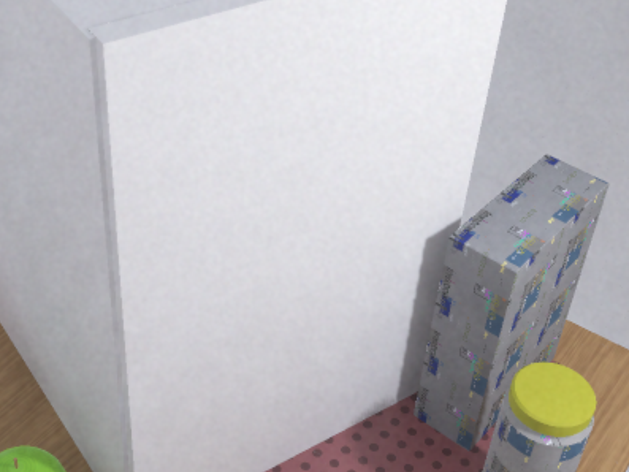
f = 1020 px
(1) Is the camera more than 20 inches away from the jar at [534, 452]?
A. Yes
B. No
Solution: A
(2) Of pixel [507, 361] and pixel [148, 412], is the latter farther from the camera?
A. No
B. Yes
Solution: A
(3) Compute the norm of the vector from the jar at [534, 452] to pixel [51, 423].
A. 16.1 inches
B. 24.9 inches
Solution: A
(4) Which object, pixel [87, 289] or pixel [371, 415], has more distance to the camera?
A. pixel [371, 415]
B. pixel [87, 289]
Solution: A
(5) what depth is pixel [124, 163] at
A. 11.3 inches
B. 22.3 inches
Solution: B
